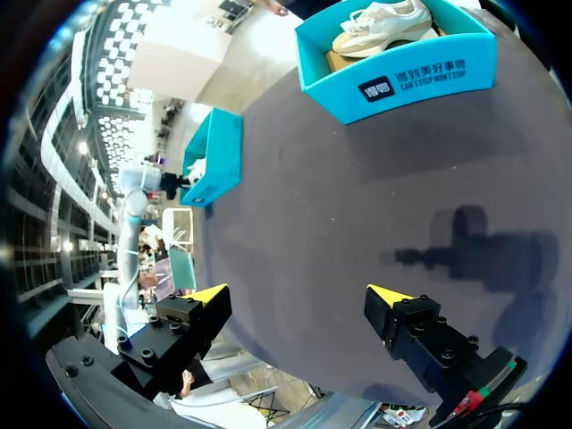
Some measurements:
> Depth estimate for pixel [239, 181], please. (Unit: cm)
63.3 cm.
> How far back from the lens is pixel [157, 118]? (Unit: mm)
4814 mm.
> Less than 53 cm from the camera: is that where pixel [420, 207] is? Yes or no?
Yes.
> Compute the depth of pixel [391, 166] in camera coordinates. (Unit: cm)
30.2 cm.
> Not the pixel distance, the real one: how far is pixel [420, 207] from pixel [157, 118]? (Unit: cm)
808.0 cm.
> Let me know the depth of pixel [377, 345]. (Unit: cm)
29.0 cm.
